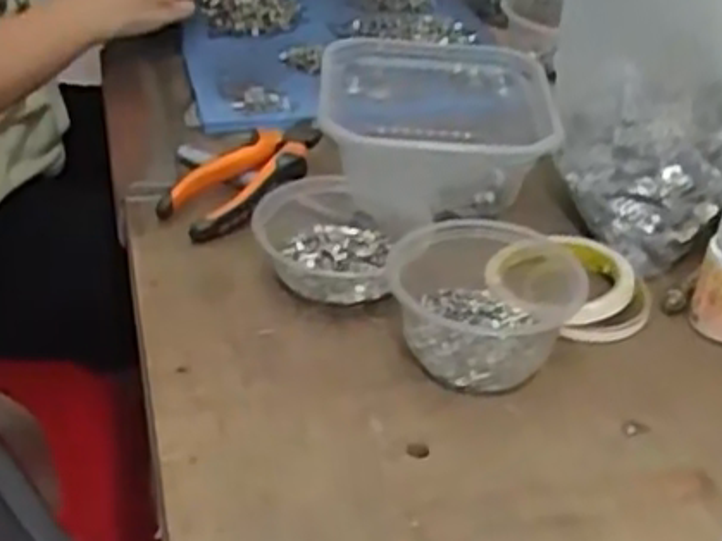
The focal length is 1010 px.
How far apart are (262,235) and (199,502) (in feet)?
0.659

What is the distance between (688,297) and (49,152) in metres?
0.642

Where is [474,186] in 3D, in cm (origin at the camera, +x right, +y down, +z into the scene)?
(8.3, -6.1, 73.5)

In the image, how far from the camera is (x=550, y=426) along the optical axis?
57.4cm

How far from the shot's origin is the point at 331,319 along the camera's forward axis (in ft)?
2.129

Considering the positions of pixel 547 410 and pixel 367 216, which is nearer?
pixel 547 410

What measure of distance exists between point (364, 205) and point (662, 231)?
212 mm

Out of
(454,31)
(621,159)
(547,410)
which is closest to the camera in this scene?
(547,410)

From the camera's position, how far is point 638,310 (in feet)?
2.146

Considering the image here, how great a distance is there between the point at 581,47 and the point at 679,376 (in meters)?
0.256

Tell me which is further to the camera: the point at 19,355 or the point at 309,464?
the point at 19,355

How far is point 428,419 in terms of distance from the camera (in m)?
0.582

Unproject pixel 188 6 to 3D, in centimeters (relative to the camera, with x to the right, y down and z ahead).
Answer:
(-16.1, -24.7, 95.1)

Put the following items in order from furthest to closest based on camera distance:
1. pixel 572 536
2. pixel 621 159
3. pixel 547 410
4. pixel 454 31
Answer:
pixel 454 31 → pixel 621 159 → pixel 547 410 → pixel 572 536

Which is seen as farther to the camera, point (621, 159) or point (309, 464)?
point (621, 159)

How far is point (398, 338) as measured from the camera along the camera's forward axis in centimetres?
61.7

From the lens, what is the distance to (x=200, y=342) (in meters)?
0.632

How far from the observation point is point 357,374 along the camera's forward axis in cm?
59.9

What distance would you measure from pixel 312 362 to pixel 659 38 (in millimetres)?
350

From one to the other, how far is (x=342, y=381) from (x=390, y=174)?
0.185m

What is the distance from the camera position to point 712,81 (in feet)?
2.426

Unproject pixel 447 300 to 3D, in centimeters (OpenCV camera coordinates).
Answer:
(5.4, 1.9, 63.9)

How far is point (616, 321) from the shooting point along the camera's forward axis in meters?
0.645
